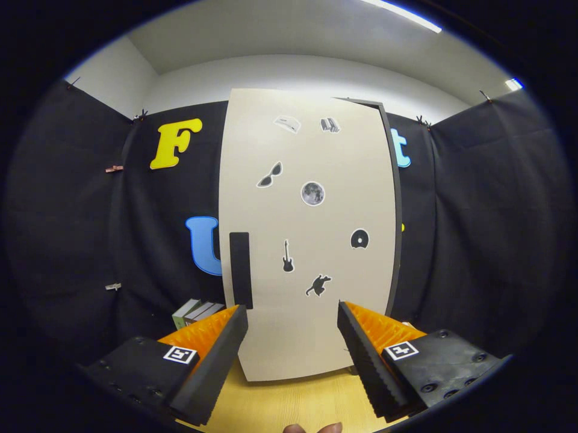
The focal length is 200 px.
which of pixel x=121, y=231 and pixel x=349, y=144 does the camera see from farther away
pixel x=121, y=231
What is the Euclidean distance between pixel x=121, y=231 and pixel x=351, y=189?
1047 mm
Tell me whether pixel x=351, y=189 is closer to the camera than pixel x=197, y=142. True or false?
true
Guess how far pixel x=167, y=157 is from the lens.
802 mm
